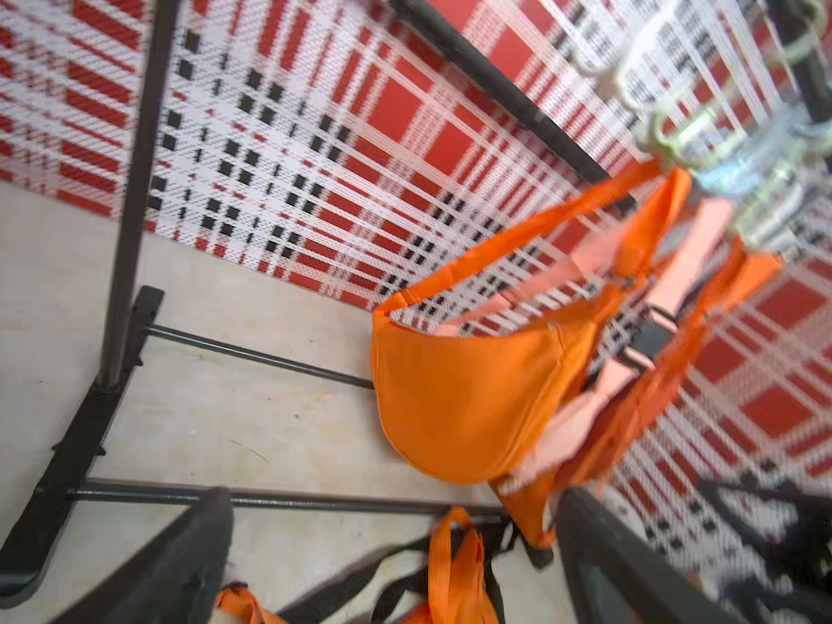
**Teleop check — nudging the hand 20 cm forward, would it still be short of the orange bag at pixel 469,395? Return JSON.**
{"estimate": true}

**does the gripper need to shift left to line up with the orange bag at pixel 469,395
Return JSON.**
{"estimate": false}

